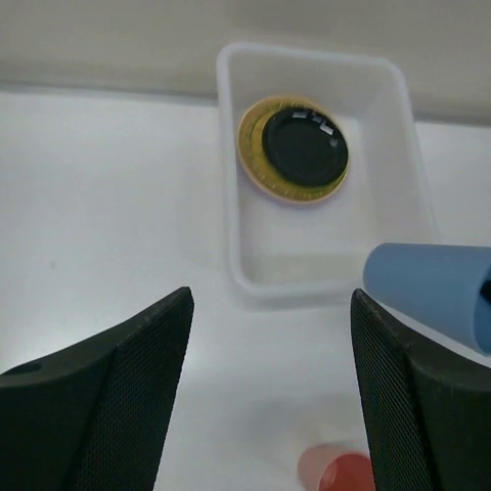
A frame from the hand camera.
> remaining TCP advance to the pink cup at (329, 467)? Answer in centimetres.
1.4 centimetres
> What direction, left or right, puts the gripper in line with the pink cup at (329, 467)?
right
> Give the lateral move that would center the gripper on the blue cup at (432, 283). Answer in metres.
0.126 metres to the right
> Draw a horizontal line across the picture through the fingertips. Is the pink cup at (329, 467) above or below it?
below
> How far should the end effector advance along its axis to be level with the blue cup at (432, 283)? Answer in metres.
0.107 metres
